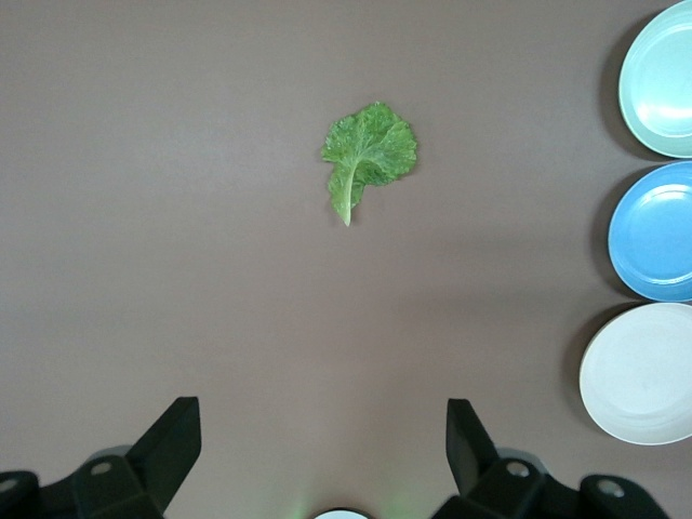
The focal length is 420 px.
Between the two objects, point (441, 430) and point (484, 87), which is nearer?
point (484, 87)

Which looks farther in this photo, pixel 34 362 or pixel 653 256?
pixel 34 362

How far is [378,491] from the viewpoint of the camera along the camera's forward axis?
693mm

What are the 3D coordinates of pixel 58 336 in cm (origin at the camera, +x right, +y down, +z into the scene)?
(-46.6, 11.7, 66.7)

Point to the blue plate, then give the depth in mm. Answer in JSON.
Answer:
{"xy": [653, 229], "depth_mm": 590}

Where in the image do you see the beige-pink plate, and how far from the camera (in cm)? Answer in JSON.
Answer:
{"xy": [640, 373], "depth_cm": 62.9}

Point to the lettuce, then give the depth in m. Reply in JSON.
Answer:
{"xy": [373, 147], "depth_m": 0.586}

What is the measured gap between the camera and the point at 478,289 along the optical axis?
2.057 feet

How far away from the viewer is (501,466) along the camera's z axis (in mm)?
107

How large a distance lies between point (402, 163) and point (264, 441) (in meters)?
0.493

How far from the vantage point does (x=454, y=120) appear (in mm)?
586

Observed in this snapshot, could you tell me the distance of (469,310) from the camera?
0.634m

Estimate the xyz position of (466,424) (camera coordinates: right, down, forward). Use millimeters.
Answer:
(36, 49, 129)

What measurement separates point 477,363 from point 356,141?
38.2 cm

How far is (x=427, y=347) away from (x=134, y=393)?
0.479 metres

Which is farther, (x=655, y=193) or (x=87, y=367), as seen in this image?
(x=87, y=367)

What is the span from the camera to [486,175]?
23.53 inches

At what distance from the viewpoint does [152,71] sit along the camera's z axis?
0.589 m

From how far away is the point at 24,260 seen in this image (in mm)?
646

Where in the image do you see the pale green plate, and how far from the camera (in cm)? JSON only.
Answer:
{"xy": [660, 77], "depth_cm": 55.2}

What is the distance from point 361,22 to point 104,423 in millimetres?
741
